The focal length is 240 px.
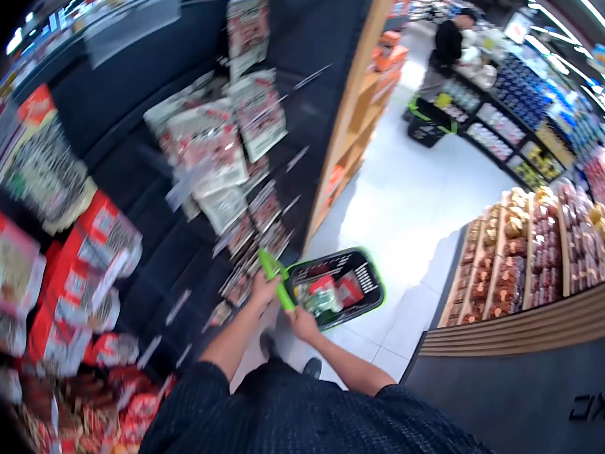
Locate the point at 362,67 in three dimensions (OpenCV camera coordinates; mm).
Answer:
(134, -387, 474)

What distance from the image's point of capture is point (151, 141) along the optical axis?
1.744 ft

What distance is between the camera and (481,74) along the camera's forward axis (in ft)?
6.046

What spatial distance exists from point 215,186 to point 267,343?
1.153 meters

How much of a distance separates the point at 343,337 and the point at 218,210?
1.200 meters

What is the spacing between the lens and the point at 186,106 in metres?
0.541

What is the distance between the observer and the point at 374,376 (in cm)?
40.1

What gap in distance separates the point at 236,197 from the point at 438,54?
8.662 feet

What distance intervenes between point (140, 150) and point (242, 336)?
550mm

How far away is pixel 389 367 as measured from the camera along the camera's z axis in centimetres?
139.2

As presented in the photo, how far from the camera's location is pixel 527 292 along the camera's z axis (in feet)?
2.485

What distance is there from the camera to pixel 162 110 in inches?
19.61

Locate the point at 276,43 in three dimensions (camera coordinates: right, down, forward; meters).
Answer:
(-0.086, -0.501, 0.517)

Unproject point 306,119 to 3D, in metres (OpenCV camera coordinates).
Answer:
(0.005, -0.325, 0.678)

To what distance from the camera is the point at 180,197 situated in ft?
1.117

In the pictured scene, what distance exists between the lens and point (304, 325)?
0.591 metres

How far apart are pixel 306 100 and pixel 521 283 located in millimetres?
1414
